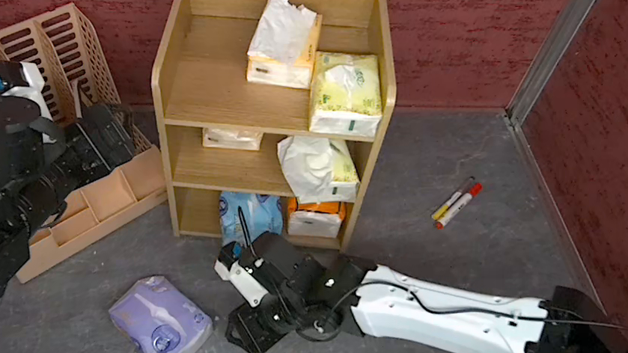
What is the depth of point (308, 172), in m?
0.832
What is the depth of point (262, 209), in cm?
99.4
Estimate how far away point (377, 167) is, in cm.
80.1
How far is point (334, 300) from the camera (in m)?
0.586
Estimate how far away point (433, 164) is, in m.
1.147
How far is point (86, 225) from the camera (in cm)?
97.7
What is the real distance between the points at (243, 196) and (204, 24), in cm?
31.6
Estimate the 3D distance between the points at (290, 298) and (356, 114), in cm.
25.9
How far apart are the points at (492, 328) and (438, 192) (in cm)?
64.6
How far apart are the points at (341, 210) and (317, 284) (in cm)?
35.6
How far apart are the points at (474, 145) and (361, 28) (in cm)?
45.3
